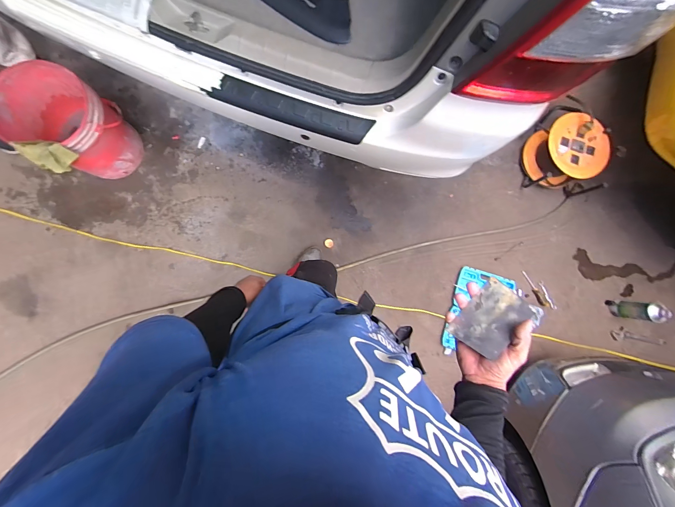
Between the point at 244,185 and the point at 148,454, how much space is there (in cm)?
137.8

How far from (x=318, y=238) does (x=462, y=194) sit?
745 millimetres

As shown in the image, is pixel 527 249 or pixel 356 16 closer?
pixel 356 16

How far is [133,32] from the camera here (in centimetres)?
71.5

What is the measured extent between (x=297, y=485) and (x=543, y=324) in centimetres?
177.1

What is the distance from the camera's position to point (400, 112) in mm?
714

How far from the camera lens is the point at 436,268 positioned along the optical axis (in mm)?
1468

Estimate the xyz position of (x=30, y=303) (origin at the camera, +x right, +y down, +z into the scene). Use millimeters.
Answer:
(-1382, 222, 1329)

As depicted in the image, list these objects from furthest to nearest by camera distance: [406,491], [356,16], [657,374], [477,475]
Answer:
[657,374], [356,16], [477,475], [406,491]

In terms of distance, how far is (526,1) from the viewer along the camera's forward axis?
0.44 meters

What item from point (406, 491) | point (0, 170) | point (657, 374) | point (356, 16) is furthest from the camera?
point (0, 170)

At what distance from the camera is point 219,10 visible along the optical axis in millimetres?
709

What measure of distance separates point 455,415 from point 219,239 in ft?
3.99

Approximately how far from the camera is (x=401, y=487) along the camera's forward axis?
155 mm

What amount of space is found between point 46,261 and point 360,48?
5.228 feet

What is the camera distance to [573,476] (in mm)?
968

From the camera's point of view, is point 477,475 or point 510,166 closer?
point 477,475

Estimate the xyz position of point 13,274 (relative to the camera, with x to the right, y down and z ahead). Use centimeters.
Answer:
(-144.2, 9.4, 131.3)

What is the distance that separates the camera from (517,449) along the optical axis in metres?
1.05

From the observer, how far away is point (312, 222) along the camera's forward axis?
140.9cm

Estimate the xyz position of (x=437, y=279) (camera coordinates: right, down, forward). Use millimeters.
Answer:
(496, 129, 1465)

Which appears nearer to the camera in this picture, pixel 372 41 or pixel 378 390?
pixel 378 390

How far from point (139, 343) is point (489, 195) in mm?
1603
